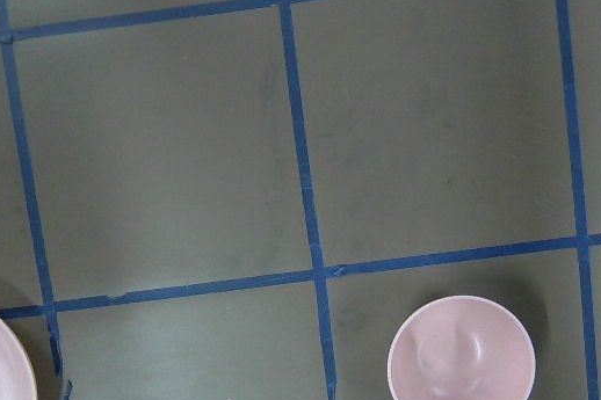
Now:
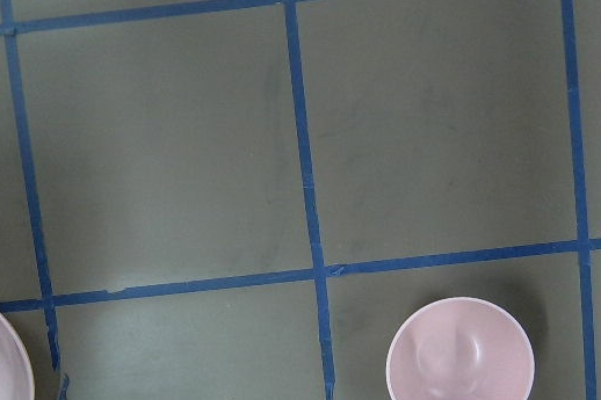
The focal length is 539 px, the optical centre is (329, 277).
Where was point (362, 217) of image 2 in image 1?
[361, 217]
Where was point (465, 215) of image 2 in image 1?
[464, 213]
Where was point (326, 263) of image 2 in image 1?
[326, 264]
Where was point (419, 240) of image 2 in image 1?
[418, 239]
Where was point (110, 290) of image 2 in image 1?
[112, 295]
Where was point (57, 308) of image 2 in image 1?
[58, 314]
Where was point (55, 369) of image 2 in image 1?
[57, 375]
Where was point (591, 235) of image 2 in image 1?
[589, 231]
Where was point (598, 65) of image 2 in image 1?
[593, 61]
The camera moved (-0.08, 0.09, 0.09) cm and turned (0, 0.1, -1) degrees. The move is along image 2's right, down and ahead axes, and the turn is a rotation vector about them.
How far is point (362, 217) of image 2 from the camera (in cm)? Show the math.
Same point in image 1: (361, 217)
Lens distortion: small
Corrected for the turn = (361, 217) rotated by (0, -0.1, 1) degrees = (361, 218)
Parallax in x = 361 − 362 = -1 px, too small to triangulate
Depth ≈ 47.6 cm
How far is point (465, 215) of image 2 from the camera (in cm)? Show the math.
Same point in image 1: (464, 213)
Lens distortion: small
Corrected for the turn = (464, 213) rotated by (0, -0.1, 1) degrees = (464, 215)
Parallax in x = 464 − 465 = -1 px, too small to triangulate
Depth ≈ 47.6 cm
